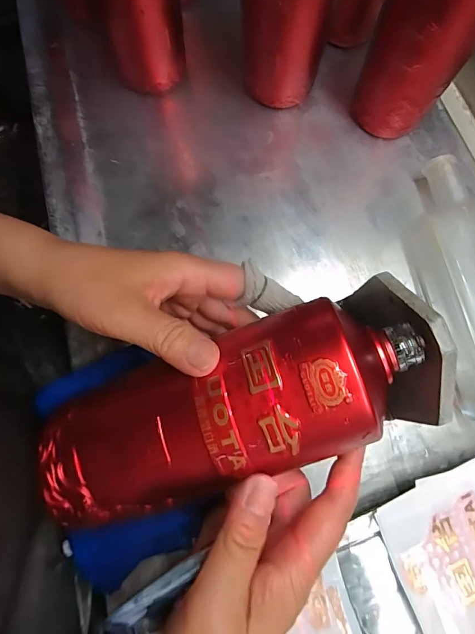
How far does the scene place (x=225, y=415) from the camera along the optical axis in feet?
0.66

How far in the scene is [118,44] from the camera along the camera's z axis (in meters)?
0.34

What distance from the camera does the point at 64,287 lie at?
0.21 meters

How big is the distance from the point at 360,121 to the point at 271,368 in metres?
0.31

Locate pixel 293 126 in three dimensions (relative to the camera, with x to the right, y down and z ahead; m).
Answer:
(0.060, -0.204, 0.372)

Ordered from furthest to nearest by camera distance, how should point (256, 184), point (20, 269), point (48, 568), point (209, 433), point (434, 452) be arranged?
point (256, 184)
point (434, 452)
point (48, 568)
point (20, 269)
point (209, 433)

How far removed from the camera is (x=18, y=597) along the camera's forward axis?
0.26 m

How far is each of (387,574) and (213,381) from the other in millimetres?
216

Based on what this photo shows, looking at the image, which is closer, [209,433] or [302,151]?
[209,433]

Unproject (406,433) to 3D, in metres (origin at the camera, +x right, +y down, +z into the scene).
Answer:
(0.140, 0.090, 0.327)

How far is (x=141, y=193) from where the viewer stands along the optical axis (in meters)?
0.36

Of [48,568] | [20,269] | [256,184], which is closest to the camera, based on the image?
[20,269]

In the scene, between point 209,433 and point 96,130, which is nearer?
point 209,433

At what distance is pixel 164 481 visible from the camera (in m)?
0.22

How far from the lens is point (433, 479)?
0.29 metres

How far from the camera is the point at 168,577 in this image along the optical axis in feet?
0.67

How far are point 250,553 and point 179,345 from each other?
3.92 inches

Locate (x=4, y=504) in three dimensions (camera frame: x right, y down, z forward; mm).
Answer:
(-124, 96, 240)

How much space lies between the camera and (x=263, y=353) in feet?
0.67

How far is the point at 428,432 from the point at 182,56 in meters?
0.41

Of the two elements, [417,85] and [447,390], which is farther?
[417,85]

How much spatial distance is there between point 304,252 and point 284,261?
0.02 metres

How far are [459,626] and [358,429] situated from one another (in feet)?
0.66
